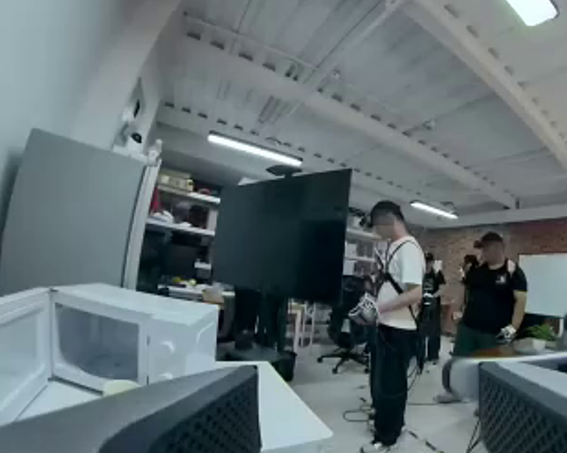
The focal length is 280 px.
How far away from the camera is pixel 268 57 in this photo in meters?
2.430

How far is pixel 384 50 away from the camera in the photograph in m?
1.907

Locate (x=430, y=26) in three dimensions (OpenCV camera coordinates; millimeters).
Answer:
(789, -1266, 1311)

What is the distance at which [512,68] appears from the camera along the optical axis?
146.6cm

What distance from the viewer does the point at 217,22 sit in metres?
2.118

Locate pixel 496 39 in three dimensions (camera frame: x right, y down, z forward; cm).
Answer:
(135.8, -138.2, 131.6)

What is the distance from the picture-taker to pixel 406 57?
1897mm

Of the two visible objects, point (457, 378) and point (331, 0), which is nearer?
point (457, 378)

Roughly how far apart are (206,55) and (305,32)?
0.952m

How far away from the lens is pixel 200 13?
6.707ft

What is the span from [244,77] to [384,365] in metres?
2.584

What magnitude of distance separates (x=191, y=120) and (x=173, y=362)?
381.9 centimetres

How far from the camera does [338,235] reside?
1353 millimetres

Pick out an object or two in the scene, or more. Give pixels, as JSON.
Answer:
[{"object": "microwave", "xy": [83, 340]}]

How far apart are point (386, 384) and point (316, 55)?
251.4cm

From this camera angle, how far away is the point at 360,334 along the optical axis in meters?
2.981
